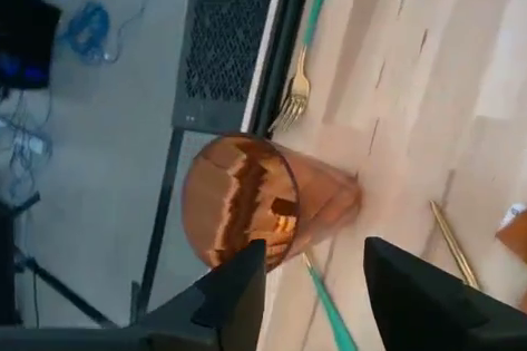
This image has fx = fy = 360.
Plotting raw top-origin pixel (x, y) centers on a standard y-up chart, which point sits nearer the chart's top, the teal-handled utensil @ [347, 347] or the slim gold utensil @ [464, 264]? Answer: the teal-handled utensil
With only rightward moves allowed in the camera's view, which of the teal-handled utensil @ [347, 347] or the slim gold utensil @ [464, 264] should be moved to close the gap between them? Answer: the teal-handled utensil
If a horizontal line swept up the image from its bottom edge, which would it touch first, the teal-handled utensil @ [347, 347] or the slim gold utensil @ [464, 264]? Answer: the teal-handled utensil
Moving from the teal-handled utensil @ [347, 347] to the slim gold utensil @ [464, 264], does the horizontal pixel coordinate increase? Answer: yes
